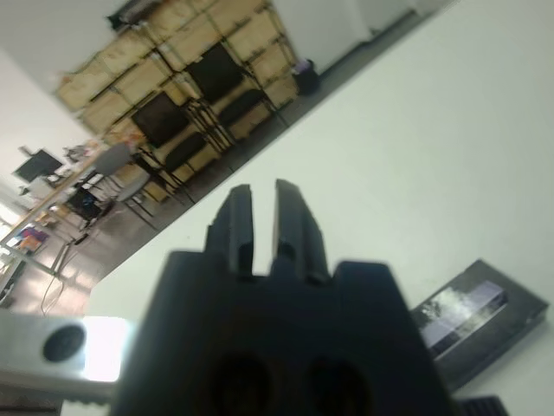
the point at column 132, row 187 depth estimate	82.2 in
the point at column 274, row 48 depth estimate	90.2 in
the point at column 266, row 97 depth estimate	84.1 in
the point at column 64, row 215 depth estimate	134.1 in
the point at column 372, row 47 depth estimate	94.9 in
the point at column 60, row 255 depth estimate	125.9 in
